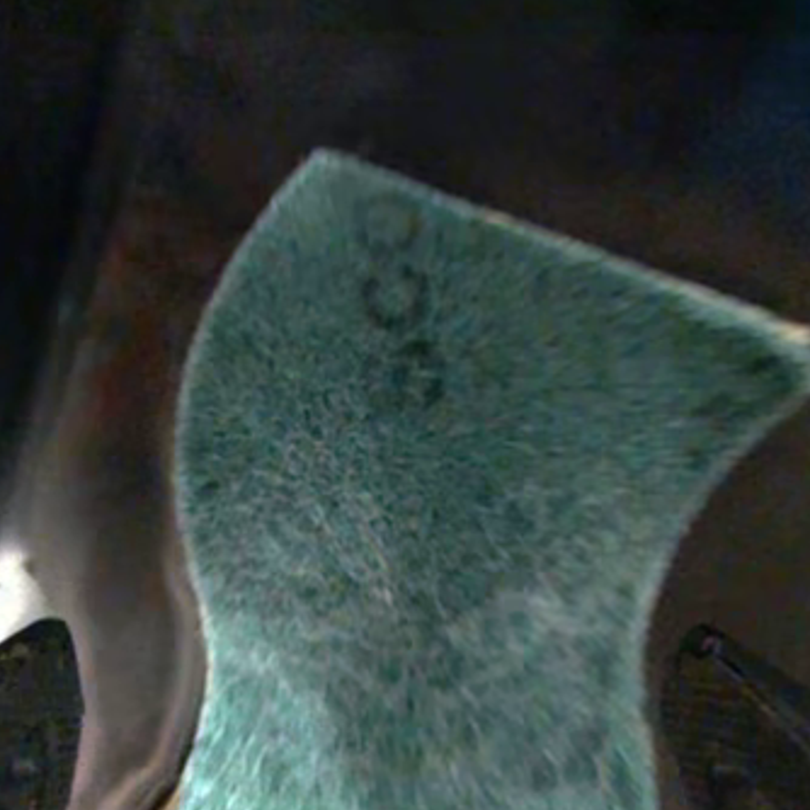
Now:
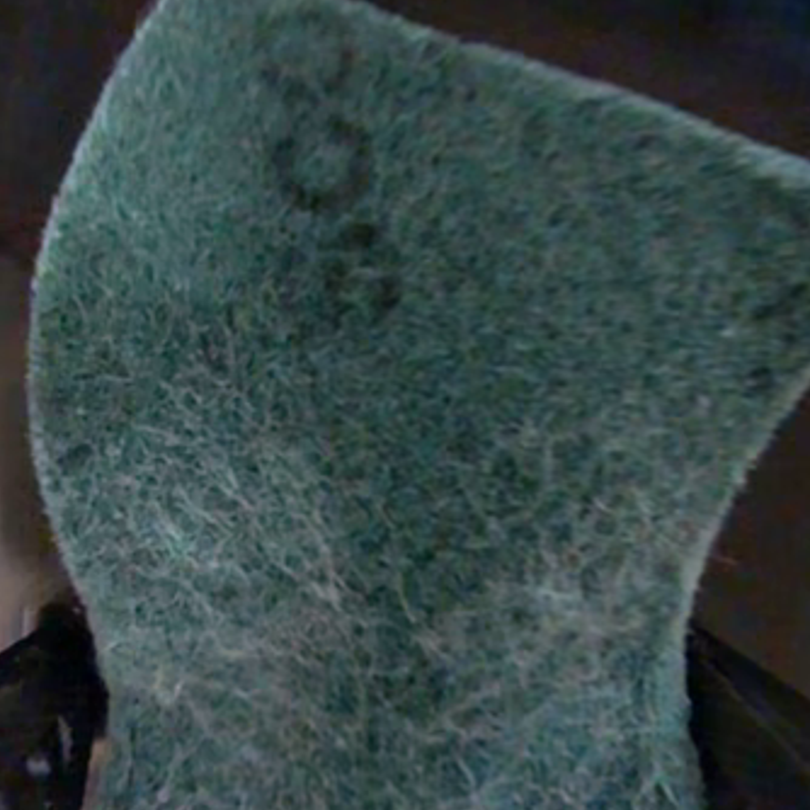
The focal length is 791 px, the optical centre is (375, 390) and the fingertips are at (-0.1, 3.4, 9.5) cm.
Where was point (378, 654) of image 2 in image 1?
[417, 640]
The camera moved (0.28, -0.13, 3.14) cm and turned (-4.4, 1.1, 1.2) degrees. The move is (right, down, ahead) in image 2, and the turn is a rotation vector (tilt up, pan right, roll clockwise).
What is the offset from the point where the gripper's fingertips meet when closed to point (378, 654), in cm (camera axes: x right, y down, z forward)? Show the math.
Match in image 1: (417, 640)
Lens distortion: small
Corrected for the turn = (417, 640) rotated by (4.4, -1.1, -1.2) degrees = (406, 574)
Disparity in y = 574 - 654 = -80 px
Pixels from centre = 574 - 390 = 184 px
Depth = (focal length * move down - pixels from centre * move ahead) / disparity = (791 * (-0.13) - 184 * 3.14) / (-80) = (-102.83 - 577.76) / (-80) = -680.59 / (-80) = 8.5 cm
Right of the camera = (x - centre x) * depth / focal length = (378 - 375) * 8.5 / 791 = 0.0 cm
Down from the camera = (y - centre y) * depth / focal length = (654 - 390) * 8.5 / 791 = 2.8 cm
From the fingertips = (right, down, depth) - fingertips = (0.0, 2.8, 8.5) - (-0.1, 3.4, 9.5) = (0.1, -0.6, -1.0) cm
Is that point where the fingertips would close? yes
